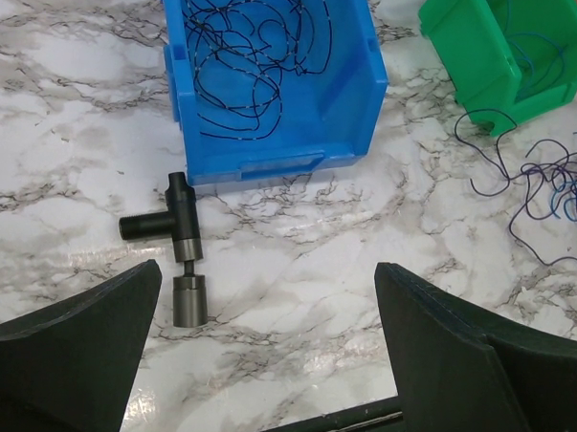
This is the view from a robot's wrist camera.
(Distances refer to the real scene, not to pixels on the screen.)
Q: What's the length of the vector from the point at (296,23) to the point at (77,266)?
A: 31.5 centimetres.
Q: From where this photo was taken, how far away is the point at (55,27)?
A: 33.9 centimetres.
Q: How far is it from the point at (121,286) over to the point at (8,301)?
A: 25.0 centimetres.
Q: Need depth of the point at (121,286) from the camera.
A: 11.1 centimetres.
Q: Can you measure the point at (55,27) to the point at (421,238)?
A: 40.2 centimetres.
